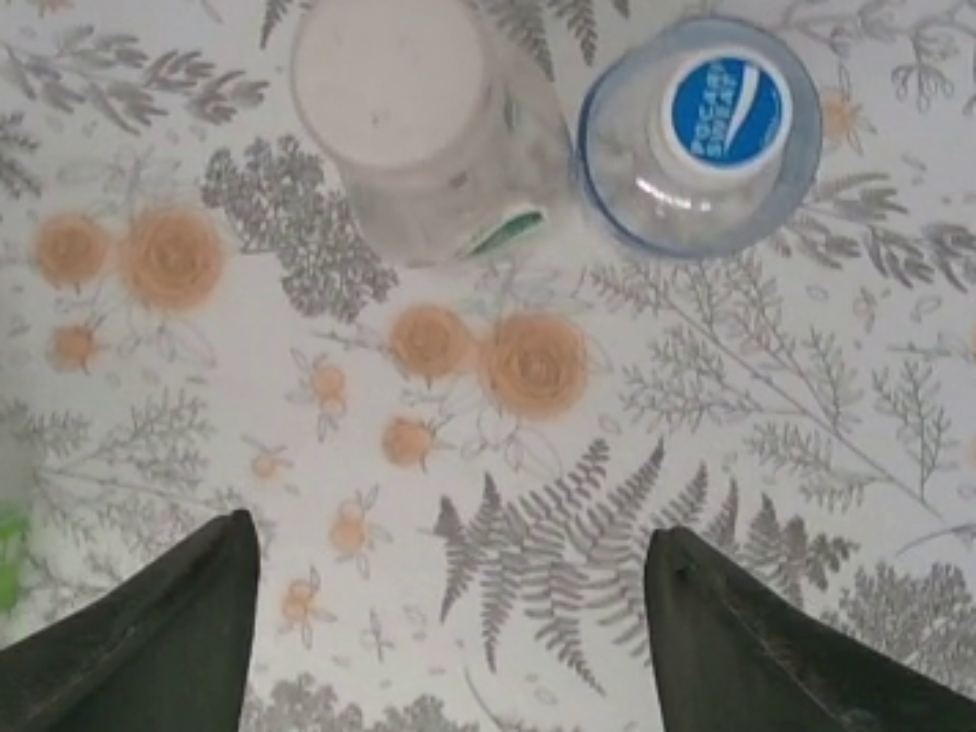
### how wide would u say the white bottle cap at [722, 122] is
31 mm

